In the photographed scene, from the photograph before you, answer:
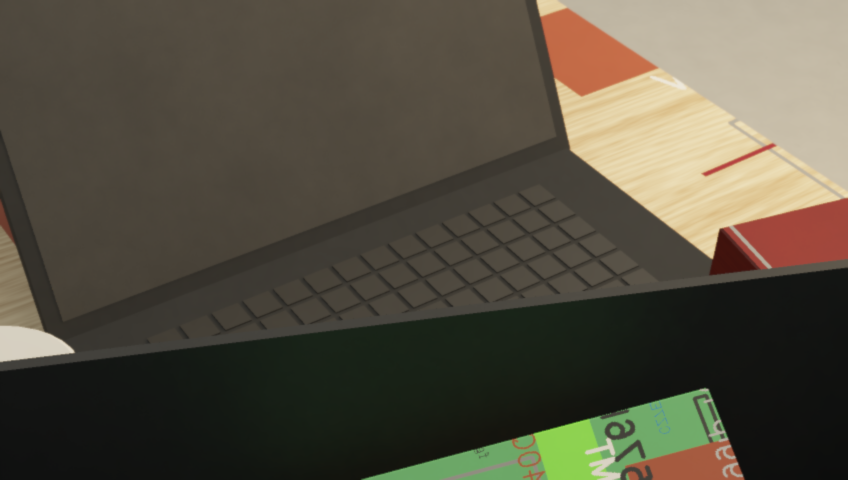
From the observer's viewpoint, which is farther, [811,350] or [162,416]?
[811,350]

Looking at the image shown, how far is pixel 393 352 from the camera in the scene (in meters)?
0.445

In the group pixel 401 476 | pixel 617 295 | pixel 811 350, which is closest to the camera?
pixel 401 476

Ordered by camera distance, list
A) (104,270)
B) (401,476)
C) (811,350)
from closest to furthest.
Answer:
(401,476), (811,350), (104,270)

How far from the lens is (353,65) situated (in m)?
0.802

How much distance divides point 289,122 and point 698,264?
0.247m

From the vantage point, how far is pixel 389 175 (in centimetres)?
82.0

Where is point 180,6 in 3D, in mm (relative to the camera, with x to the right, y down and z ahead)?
(-131, -125, 746)

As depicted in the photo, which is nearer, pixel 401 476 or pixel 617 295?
pixel 401 476

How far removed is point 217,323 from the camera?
0.743m

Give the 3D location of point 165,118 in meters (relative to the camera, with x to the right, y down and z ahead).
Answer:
(-0.139, -0.065, 0.746)

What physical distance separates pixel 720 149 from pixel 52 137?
434 mm

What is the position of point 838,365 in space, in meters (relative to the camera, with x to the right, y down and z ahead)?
(0.149, 0.045, 0.499)

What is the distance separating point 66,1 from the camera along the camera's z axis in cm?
71.4

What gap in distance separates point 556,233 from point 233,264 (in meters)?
0.189

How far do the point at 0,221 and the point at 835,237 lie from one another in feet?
1.634

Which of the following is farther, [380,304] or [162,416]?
[380,304]

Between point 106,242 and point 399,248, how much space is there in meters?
0.166

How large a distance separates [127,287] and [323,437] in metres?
0.310

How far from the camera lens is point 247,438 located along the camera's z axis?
1.491 ft

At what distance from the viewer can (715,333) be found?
0.474 metres

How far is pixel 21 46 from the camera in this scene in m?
0.704

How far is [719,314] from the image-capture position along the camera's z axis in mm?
469
